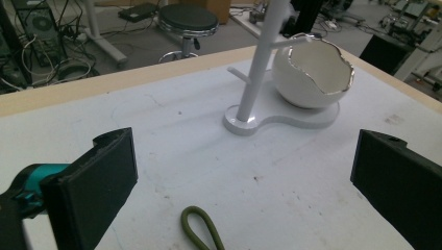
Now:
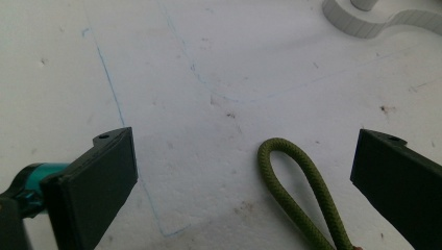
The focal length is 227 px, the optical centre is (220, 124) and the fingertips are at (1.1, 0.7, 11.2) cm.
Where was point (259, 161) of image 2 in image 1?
[181, 220]
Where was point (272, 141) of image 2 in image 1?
[188, 207]
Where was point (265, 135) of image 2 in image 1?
[186, 205]
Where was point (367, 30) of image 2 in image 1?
[246, 132]
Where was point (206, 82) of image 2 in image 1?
[153, 180]
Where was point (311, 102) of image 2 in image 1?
[213, 181]
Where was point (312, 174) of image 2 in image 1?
[209, 223]
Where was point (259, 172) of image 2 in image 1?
[181, 226]
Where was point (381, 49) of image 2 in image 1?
[256, 141]
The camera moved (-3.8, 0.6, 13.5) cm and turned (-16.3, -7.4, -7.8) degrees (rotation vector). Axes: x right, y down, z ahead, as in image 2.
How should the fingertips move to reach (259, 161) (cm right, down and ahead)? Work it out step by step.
In image 1: (181, 220)
Lens distortion: small
With the camera's turn undone = (181, 220) rotated by (16.3, 7.4, 7.8) degrees = (205, 146)
Disparity in x = 205 - 259 = -54 px
Pixels from centre = 205 - 220 = -15 px
Depth = (focal length × move right - pixels from centre × move ahead) / disparity = (227 × (-3.8) - (-15) × 13.5) / (-54) = (-862.6 - (-202.5)) / (-54) = -660.1 / (-54) = 12.2 cm
Right of the camera = (x - centre x) × depth / focal length = (259 - 220) × 12.2 / 227 = 2.1 cm
Down from the camera = (y - centre y) × depth / focal length = (161 - 124) × 12.2 / 227 = 2.0 cm
From the fingertips = (right, down, depth) - fingertips = (2.1, 2.0, 12.2) - (1.1, 0.7, 11.2) = (1.0, 1.3, 1.0) cm
Is that point where the fingertips would close? maybe
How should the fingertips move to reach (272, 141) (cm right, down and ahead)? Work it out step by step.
In image 1: (188, 207)
Lens distortion: small
With the camera's turn undone = (188, 207) rotated by (16.3, 7.4, 7.8) degrees = (213, 136)
Disparity in x = 213 - 272 = -59 px
Pixels from centre = 213 - 220 = -7 px
Depth = (focal length × move right - pixels from centre × move ahead) / disparity = (227 × (-3.8) - (-7) × 13.5) / (-59) = (-862.6 - (-94.5)) / (-59) = -768.1 / (-59) = 13.0 cm
Right of the camera = (x - centre x) × depth / focal length = (272 - 220) × 13.0 / 227 = 3.0 cm
Down from the camera = (y - centre y) × depth / focal length = (141 - 124) × 13.0 / 227 = 1.0 cm
From the fingertips = (right, down, depth) - fingertips = (3.0, 1.0, 13.0) - (1.1, 0.7, 11.2) = (1.9, 0.3, 1.8) cm
Is that point where the fingertips would close? no
